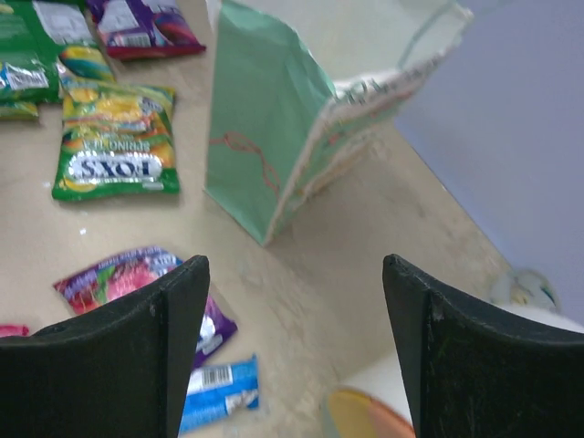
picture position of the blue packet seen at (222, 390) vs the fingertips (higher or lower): lower
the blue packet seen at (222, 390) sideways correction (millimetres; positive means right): -77
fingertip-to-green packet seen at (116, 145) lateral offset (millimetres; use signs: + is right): -214
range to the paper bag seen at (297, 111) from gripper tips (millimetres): 148
